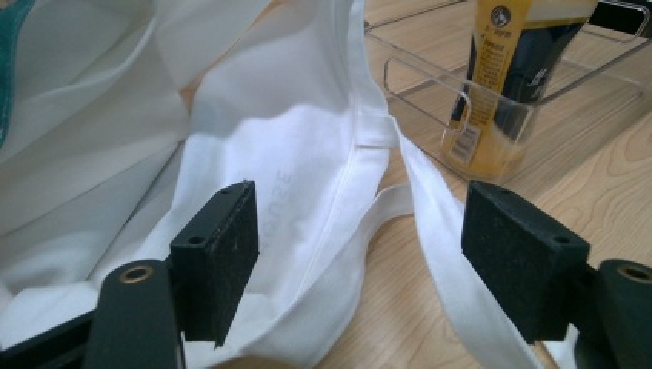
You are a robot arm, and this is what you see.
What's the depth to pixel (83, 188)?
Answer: About 20.3 cm from the camera.
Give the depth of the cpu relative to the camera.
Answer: I don't see the cpu anywhere in the frame.
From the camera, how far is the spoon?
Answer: This image doesn't seem to have a spoon in it.
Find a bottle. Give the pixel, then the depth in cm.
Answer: (498, 79), 20.2 cm
